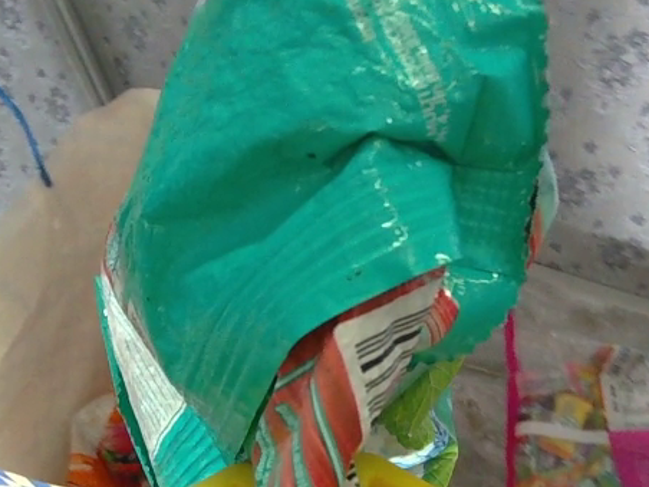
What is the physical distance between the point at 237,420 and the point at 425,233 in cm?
3.8

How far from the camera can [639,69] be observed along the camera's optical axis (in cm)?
43.7

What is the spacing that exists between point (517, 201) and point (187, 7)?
615mm

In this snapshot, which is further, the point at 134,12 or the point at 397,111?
the point at 134,12

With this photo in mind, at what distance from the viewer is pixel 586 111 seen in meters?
0.478

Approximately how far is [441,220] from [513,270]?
1.7 cm

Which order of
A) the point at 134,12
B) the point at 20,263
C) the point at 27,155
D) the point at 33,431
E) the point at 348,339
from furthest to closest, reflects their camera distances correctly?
the point at 27,155
the point at 134,12
the point at 33,431
the point at 20,263
the point at 348,339

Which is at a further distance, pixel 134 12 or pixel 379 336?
pixel 134 12

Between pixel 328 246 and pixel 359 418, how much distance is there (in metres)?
0.020

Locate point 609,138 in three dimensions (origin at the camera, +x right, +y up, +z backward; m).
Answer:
(0.237, 0.086, -0.484)

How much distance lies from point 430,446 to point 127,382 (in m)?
0.075

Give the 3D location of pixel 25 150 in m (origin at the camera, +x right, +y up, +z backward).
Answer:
(-0.382, 0.119, -0.700)

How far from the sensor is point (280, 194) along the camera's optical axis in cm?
7.1

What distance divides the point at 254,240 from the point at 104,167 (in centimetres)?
35.2

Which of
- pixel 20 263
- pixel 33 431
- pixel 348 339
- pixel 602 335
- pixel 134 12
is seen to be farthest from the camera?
pixel 134 12

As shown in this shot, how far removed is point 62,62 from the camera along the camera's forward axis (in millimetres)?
714

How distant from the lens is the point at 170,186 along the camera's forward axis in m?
0.077

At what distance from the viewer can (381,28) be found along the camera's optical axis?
0.067m

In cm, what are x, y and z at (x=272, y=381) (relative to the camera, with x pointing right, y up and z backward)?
(-0.7, -1.8, -7.0)

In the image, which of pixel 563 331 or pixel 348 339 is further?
pixel 563 331

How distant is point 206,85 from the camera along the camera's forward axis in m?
0.075

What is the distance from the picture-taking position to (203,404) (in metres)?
0.084

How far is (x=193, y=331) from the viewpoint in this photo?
8.0cm
